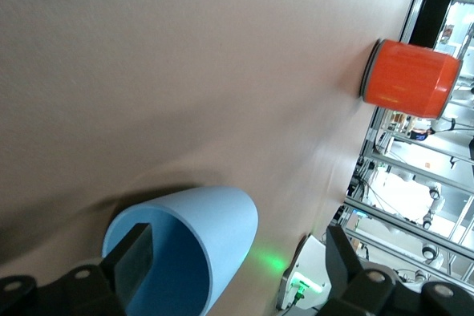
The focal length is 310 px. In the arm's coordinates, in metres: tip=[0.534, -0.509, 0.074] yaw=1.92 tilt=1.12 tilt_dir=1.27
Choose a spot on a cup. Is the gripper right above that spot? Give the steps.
Cup: pixel (210, 239)
Going straight down, the gripper lands at: (186, 214)
Gap right in the image ≈ 0.000 m
Gap up in the image ≈ -0.014 m
Image right, in the arm's axes = (cos(yaw), sin(yaw)) = (cos(1.92), sin(1.92)) = (-0.342, 0.940)
Image up, in the arm's axes = (-sin(yaw), cos(yaw)) = (-0.940, -0.342)
Move = gap right · image right + gap up · image up = 0.000 · (-0.342, 0.940) + (-0.014) · (-0.940, -0.342) = (0.013, 0.005) m
Target = tip + move = (0.534, -0.509) + (0.013, 0.005) = (0.547, -0.504) m
Distance to move = √(0.013² + 0.005²) = 0.014 m
Lined up (within 0.02 m)? 0.014 < 0.02, so yes
